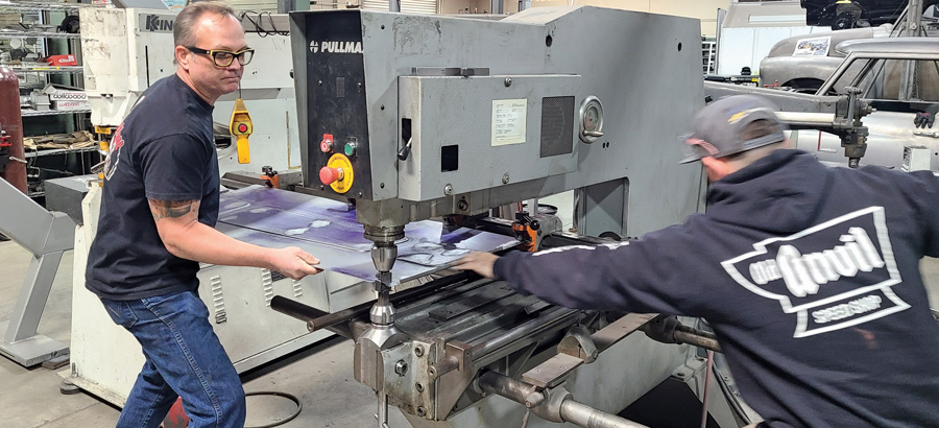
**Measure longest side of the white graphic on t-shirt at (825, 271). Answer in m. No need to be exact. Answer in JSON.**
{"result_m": 0.3}

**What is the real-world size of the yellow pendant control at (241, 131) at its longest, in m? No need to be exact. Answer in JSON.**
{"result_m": 0.2}

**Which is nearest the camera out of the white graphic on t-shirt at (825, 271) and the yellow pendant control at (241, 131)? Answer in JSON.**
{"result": "white graphic on t-shirt"}

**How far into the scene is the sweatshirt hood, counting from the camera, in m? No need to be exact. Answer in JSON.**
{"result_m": 2.2}

